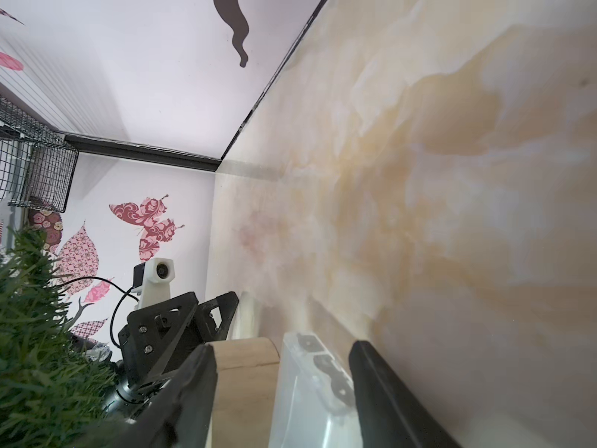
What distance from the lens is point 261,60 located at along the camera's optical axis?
0.305 m

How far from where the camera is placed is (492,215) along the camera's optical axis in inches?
2.70

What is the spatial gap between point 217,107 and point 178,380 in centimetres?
44.3

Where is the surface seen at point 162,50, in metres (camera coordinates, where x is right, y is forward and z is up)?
(-0.175, 0.305, 0.208)

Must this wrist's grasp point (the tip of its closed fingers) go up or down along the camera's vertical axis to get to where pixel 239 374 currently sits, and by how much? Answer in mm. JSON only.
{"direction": "down", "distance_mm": 43}

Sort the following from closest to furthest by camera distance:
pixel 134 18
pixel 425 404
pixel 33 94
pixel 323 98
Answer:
pixel 425 404 → pixel 323 98 → pixel 134 18 → pixel 33 94

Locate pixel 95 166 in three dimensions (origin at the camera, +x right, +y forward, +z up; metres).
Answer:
(-0.538, 0.624, 0.142)

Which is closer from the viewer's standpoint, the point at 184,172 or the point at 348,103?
the point at 348,103

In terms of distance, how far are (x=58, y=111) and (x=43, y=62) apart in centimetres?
18.1

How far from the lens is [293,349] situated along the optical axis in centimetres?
13.6

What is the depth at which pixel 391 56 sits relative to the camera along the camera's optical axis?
104 millimetres

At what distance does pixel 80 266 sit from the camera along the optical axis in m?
0.614

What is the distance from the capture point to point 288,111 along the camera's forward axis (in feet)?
0.691

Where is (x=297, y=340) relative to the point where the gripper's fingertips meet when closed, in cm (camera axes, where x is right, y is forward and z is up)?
(0.4, 4.3, -1.2)

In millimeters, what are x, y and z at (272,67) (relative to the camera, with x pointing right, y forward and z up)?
(-35, 314, 188)

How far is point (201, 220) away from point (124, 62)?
0.459m

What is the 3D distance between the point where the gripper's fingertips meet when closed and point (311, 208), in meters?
0.085

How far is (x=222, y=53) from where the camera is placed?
302 mm

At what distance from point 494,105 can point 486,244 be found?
1.36 inches

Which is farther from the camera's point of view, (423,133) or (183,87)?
(183,87)

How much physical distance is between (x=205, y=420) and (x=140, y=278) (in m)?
0.316

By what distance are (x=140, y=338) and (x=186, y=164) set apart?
1.767ft

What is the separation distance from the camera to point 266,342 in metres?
0.195

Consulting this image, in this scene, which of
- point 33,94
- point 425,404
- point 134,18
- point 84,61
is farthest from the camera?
point 33,94

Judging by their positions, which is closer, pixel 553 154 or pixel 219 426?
pixel 553 154

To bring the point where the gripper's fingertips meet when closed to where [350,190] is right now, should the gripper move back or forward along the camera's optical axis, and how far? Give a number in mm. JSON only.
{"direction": "forward", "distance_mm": 25}

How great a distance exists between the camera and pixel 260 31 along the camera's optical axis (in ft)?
0.860
